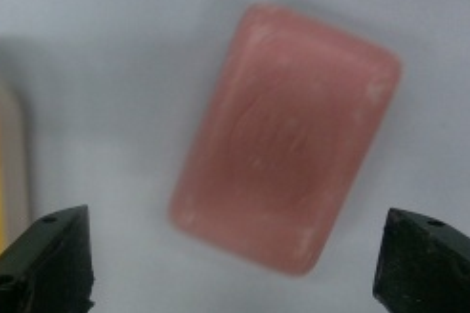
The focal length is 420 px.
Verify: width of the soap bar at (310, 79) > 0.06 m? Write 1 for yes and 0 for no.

0

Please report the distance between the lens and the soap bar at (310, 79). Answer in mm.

121 mm.

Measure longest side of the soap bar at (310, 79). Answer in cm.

7.4 cm.

